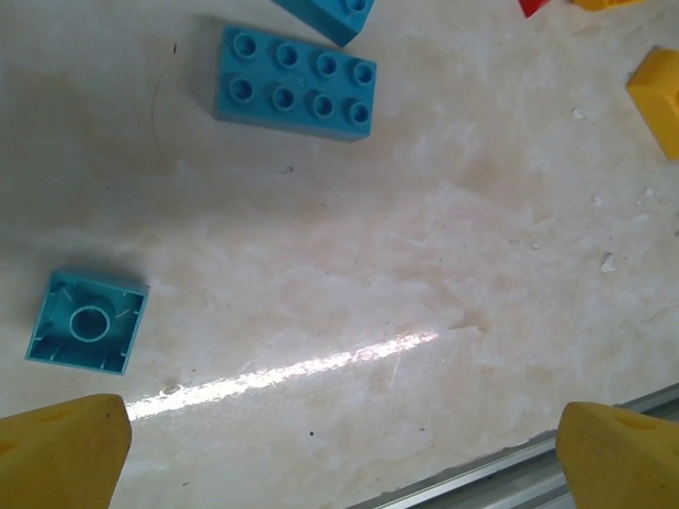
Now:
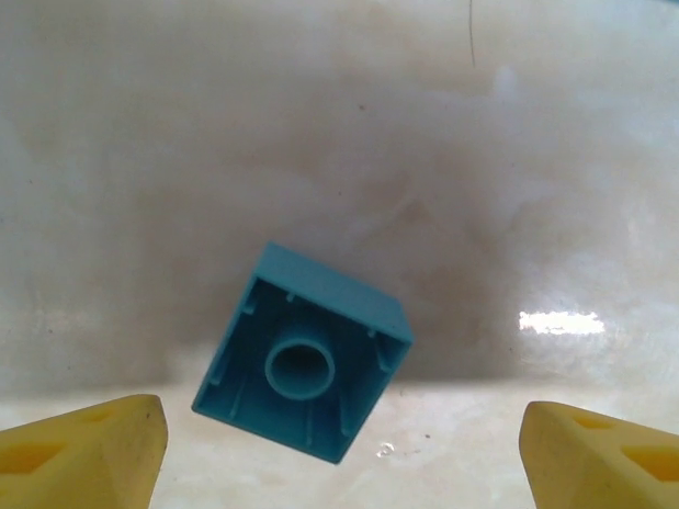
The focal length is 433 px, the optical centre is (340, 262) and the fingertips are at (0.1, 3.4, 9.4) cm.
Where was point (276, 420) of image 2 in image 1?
[82, 358]
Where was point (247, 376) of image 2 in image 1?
[58, 333]
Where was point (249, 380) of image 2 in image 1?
[61, 335]
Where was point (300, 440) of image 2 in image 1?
[96, 365]
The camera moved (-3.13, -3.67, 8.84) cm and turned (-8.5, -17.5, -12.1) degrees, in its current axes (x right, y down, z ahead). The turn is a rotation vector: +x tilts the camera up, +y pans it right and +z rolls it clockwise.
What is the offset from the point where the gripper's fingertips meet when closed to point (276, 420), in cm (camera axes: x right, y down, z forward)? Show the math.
Match in image 1: (82, 358)
Lens distortion: small
Corrected for the turn = (82, 358) rotated by (8.5, 17.5, 12.1) degrees = (233, 249)
Disparity in y = 249 - 420 = -171 px
Pixels from centre = 249 - 262 = -13 px
Depth = (focal length · move down - pixels from centre · move ahead) / disparity = (433 · (-3.67) - (-13) · 8.84) / (-171) = (-1589.11 - (-114.92)) / (-171) = -1474.19 / (-171) = 8.6 cm
Right of the camera = (x - centre x) · depth / focal length = (276 - 340) · 8.6 / 433 = -1.3 cm
Down from the camera = (y - centre y) · depth / focal length = (420 - 262) · 8.6 / 433 = 3.1 cm
From the fingertips = (right, down, depth) - fingertips = (-1.3, 3.1, 8.6) - (0.1, 3.4, 9.4) = (-1.4, -0.3, -0.8) cm
Is that point where the fingertips would close? yes
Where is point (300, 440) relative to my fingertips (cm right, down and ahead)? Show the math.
Match in image 1: (96, 365)
Lens distortion: small
Corrected for the turn = (96, 365) rotated by (8.5, 17.5, 12.1) degrees = (243, 258)
Disparity in y = 258 - 440 = -182 px
Pixels from centre = 258 - 262 = -4 px
Depth = (focal length · move down - pixels from centre · move ahead) / disparity = (433 · (-3.67) - (-4) · 8.84) / (-182) = (-1589.11 - (-35.36)) / (-182) = -1553.75 / (-182) = 8.5 cm
Right of the camera = (x - centre x) · depth / focal length = (300 - 340) · 8.5 / 433 = -0.8 cm
Down from the camera = (y - centre y) · depth / focal length = (440 - 262) · 8.5 / 433 = 3.5 cm
From the fingertips = (right, down, depth) - fingertips = (-0.8, 3.5, 8.5) - (0.1, 3.4, 9.4) = (-0.9, 0.1, -0.9) cm
Is that point where the fingertips would close? yes
